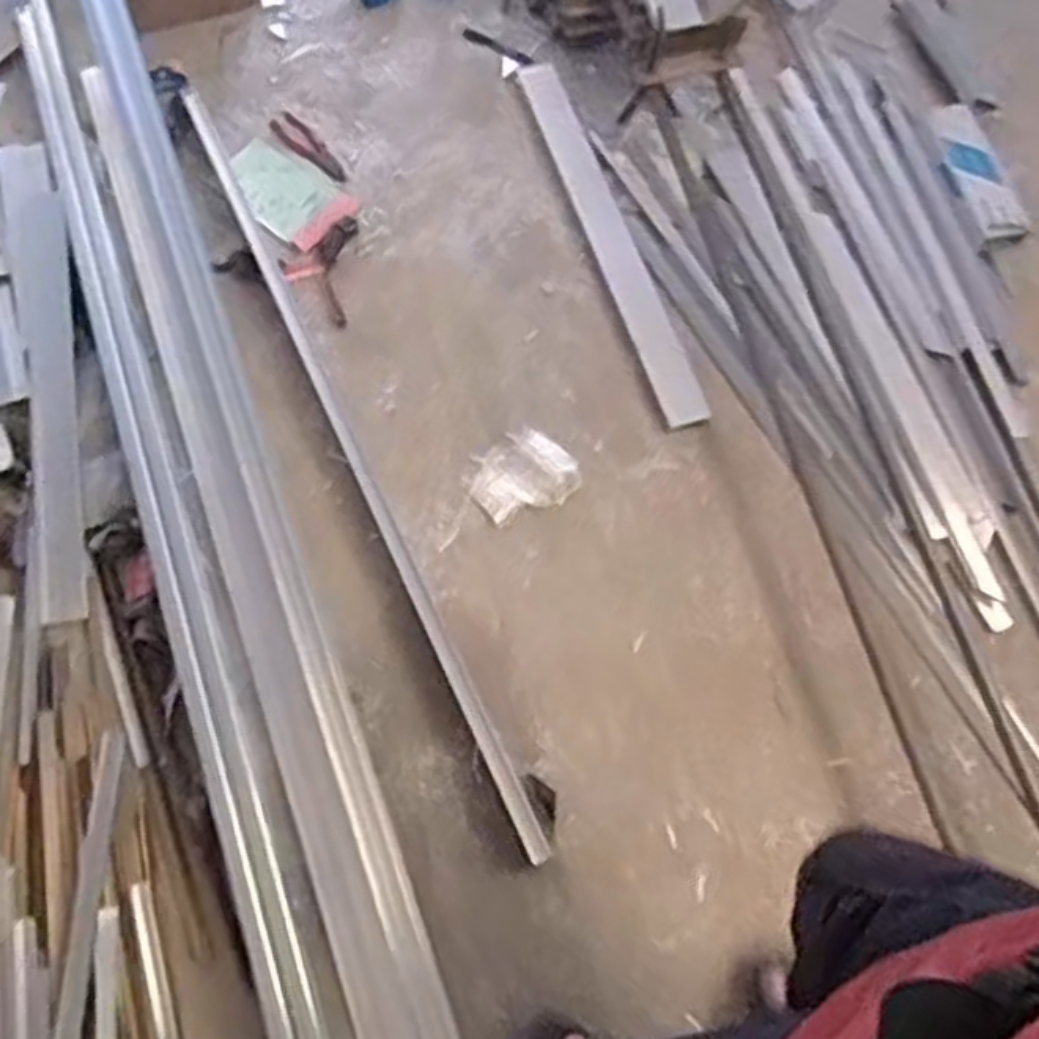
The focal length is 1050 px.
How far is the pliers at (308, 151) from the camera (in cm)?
171.3
